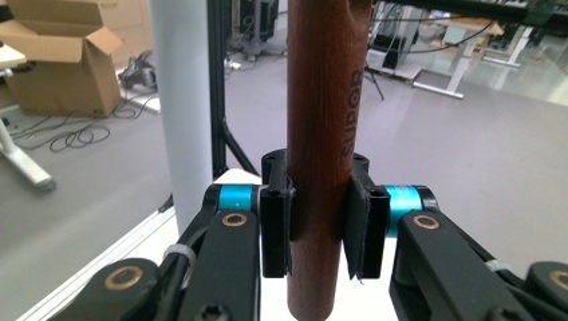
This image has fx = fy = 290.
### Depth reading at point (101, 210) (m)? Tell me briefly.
The range from the camera to point (101, 210) is 1.31 m.

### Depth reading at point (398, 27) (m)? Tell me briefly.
The range from the camera to point (398, 27) is 3.28 m.

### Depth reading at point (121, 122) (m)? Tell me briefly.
The range from the camera to point (121, 122) is 1.92 m.

